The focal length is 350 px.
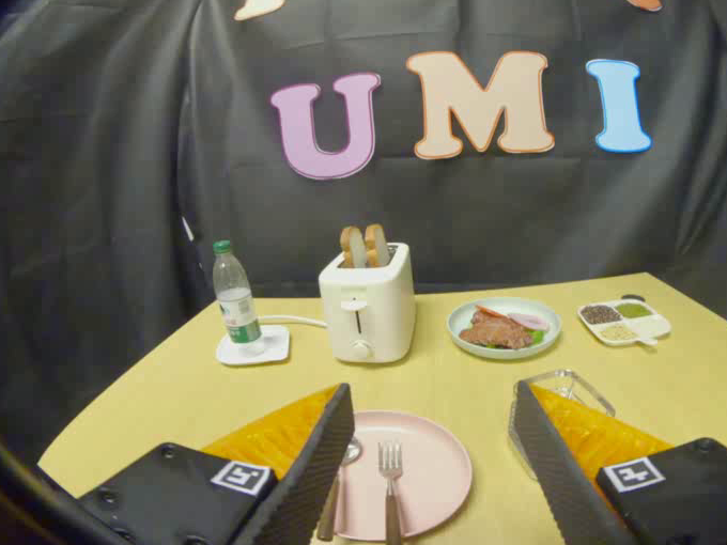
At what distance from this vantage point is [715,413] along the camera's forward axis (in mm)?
238

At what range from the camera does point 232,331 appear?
594 millimetres

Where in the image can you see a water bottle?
(235,299)

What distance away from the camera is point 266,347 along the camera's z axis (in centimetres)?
63.7

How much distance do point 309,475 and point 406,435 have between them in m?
0.328

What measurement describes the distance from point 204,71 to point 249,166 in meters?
0.417

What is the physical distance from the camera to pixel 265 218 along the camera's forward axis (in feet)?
3.084

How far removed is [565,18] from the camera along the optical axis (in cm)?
56.7

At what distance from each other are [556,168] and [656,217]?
1.062 ft

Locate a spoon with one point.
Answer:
[330,500]

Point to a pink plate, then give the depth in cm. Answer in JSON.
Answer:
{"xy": [430, 472], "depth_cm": 31.3}

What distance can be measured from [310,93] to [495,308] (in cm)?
75.9

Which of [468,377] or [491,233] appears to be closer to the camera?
[468,377]

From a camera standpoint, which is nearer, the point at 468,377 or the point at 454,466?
the point at 454,466

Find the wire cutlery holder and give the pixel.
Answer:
[560, 387]

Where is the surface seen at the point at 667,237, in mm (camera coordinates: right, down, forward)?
(800, -96, 670)

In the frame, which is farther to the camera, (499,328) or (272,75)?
(272,75)

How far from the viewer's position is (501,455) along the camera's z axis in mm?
322

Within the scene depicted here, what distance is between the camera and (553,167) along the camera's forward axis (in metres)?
0.728

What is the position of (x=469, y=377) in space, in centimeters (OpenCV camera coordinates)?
(15.0, 18.2, 48.2)

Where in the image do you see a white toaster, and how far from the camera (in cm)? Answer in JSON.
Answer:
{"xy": [367, 300], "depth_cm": 50.8}

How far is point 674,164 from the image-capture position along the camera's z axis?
0.594 m

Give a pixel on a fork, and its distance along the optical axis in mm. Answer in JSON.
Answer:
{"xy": [391, 494], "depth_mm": 292}
